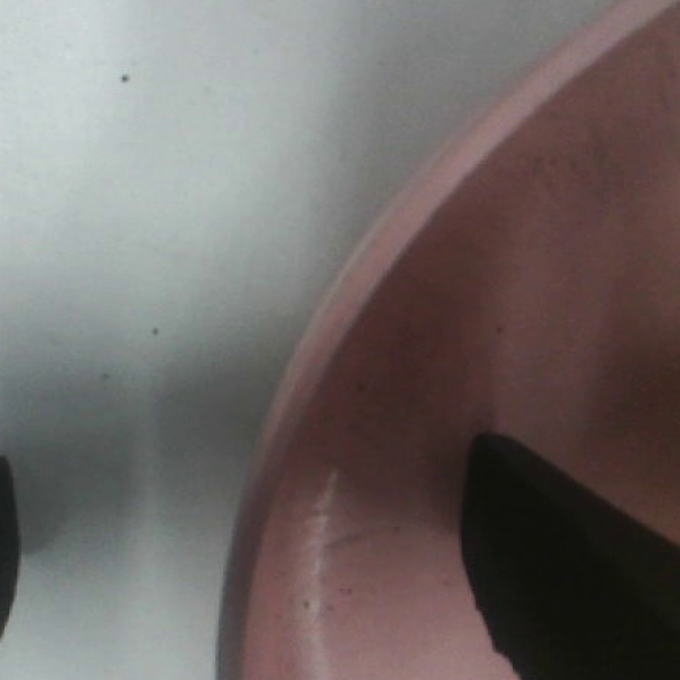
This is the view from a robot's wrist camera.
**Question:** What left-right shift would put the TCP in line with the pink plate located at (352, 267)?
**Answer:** right: 0.7 in

